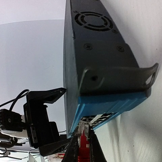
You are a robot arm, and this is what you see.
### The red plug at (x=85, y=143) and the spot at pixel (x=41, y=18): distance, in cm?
86.9 cm.

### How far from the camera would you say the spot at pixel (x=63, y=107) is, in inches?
33.6 in.

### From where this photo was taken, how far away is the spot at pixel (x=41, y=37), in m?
0.776 m.

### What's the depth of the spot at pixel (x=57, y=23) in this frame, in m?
0.792 m.

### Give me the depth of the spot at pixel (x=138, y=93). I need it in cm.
6.3 cm.

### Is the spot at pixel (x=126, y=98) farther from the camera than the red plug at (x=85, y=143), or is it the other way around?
The red plug at (x=85, y=143).

